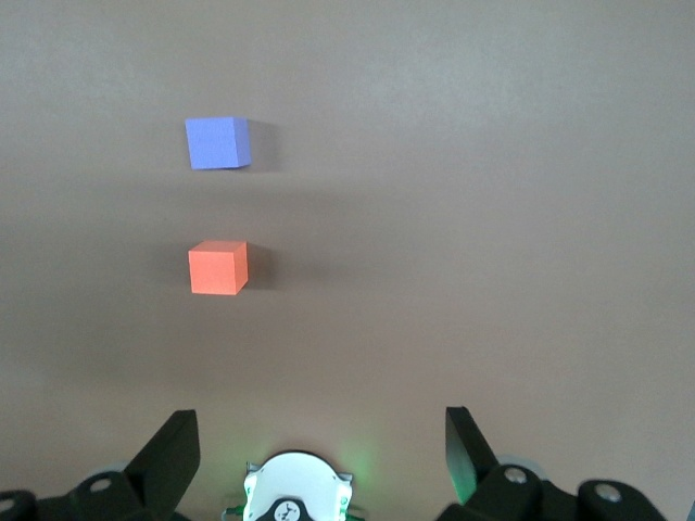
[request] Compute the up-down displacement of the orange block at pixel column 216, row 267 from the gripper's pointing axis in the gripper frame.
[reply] 0.5cm up
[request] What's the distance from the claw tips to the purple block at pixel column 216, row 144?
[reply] 43.6cm
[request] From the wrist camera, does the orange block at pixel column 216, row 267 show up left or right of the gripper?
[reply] Left
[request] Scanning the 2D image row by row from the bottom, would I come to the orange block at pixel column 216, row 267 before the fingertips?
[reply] No
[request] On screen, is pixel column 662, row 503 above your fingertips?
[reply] No
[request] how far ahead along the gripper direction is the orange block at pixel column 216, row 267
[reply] 40.9cm
